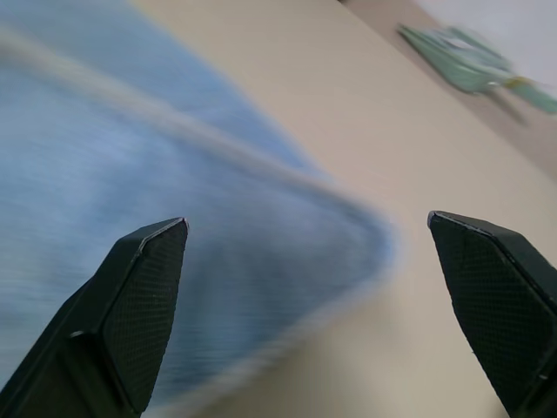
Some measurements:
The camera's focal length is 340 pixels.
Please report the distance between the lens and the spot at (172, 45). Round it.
The depth is 24 cm.
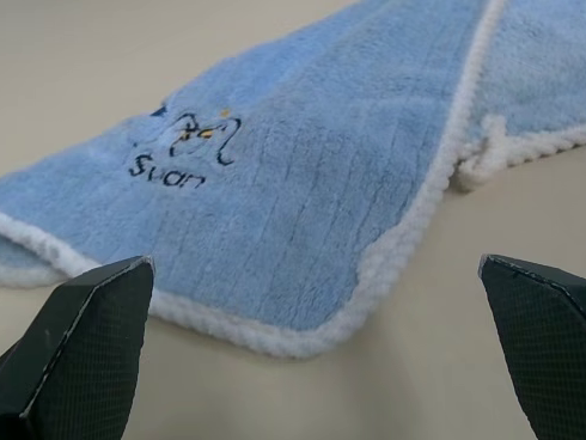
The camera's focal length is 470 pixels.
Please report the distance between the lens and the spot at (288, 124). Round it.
The depth is 20 cm.
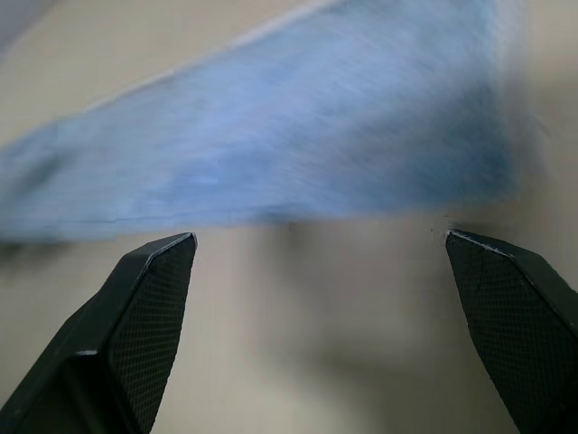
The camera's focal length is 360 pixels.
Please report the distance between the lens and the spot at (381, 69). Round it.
The depth is 14 cm.
